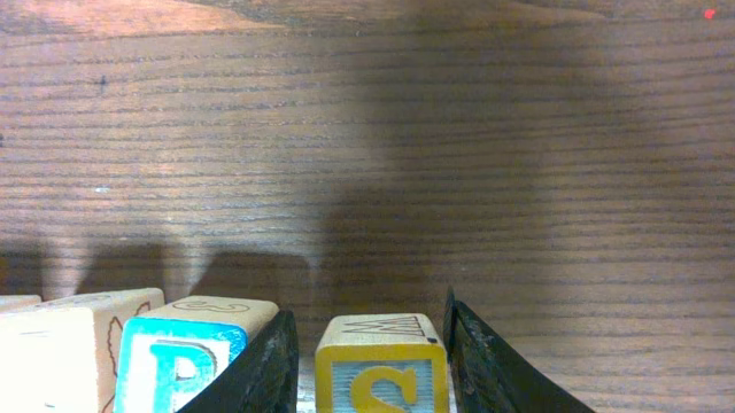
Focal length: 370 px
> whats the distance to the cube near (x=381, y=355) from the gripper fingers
0.017 meters.
